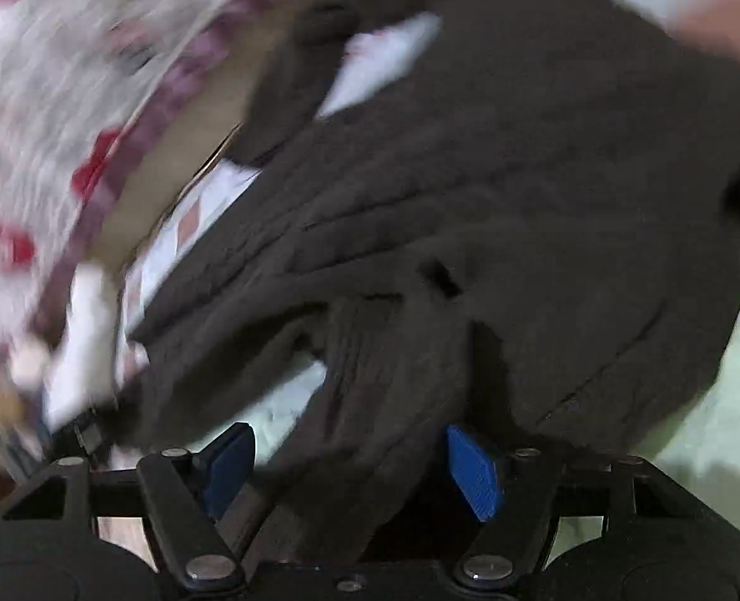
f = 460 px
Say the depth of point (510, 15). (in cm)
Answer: 29.5
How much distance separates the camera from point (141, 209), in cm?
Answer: 71.5
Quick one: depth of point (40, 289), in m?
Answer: 0.814
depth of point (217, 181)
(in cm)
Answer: 60.9
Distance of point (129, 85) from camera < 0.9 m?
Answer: yes
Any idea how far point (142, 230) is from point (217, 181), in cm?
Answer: 24.5
